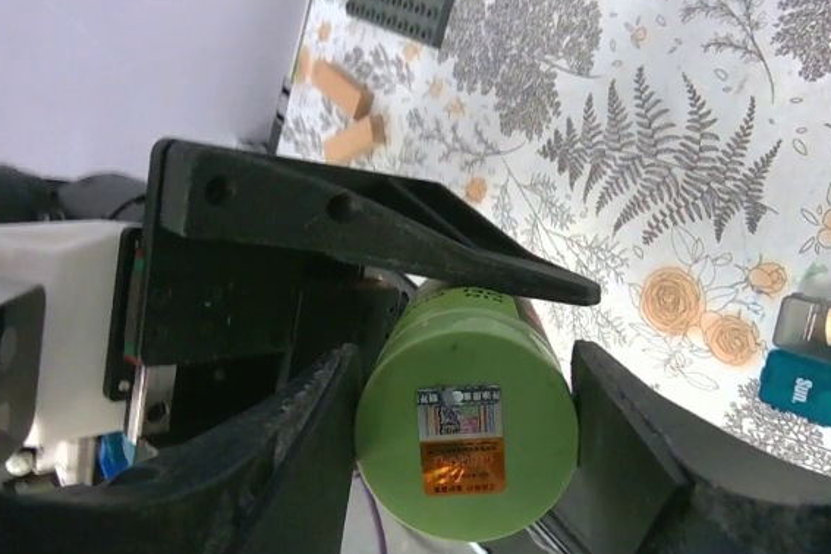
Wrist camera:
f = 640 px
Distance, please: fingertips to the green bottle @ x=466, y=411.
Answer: approximately 0.019 m
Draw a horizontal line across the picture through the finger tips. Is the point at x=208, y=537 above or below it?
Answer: below
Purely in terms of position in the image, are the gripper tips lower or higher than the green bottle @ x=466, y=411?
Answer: higher
